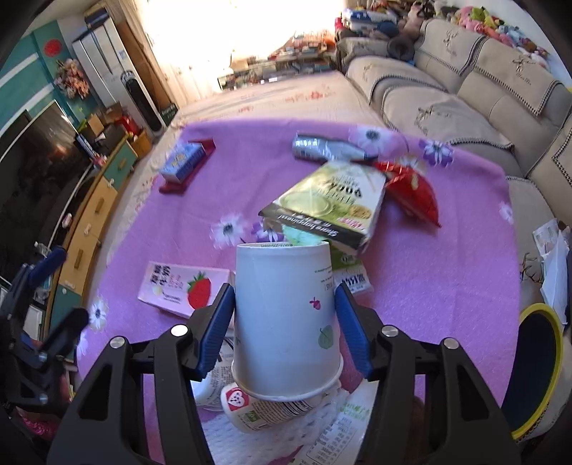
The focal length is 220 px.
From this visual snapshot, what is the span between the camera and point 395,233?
0.225 metres

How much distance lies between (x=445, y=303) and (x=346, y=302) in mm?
159

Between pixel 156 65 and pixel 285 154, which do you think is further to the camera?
pixel 156 65

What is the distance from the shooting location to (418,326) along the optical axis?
17.0 centimetres

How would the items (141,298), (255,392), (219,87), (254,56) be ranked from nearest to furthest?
(255,392) → (141,298) → (254,56) → (219,87)

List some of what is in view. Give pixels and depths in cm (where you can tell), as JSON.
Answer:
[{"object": "yellow-rimmed bin", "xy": [536, 372]}, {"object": "red snack bag", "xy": [411, 193], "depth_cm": 20.4}, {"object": "white paper cup", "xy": [286, 315], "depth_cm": 9.8}, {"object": "silver wrapper", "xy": [322, 147], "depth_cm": 28.6}, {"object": "small white bottle", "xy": [265, 408], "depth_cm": 11.4}, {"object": "green tea box", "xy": [325, 204], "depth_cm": 18.4}]

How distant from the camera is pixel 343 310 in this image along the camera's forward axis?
0.102 metres

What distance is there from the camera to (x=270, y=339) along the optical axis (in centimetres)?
9.7

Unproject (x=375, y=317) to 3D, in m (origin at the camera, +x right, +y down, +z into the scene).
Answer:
(0.040, 0.037, 0.087)

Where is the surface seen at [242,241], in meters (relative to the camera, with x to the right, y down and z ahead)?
(-0.049, 0.009, 0.259)

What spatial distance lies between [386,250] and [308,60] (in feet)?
7.863

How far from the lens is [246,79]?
1.942m

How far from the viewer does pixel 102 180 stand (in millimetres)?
1375

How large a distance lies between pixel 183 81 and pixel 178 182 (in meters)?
2.671

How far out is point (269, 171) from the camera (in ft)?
1.019

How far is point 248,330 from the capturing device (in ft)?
0.334

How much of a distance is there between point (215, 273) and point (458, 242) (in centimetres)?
27.0

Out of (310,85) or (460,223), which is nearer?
(460,223)
